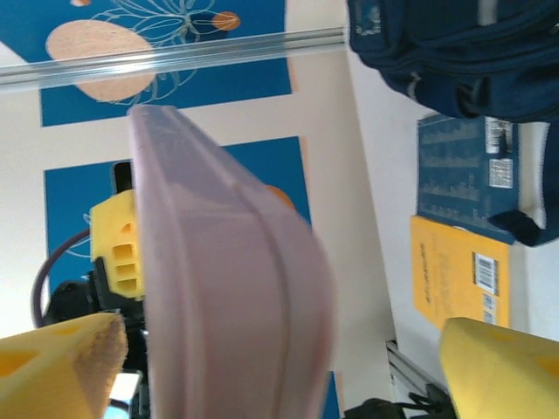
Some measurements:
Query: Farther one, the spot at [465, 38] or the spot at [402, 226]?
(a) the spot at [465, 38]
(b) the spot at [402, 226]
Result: b
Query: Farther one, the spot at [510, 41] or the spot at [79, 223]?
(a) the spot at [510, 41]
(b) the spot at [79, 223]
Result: b
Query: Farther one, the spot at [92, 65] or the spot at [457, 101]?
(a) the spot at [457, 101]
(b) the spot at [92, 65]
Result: b
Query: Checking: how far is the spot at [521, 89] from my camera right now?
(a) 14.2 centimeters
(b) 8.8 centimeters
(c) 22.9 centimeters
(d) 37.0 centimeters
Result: c
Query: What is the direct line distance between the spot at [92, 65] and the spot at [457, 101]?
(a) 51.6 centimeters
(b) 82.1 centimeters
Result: b
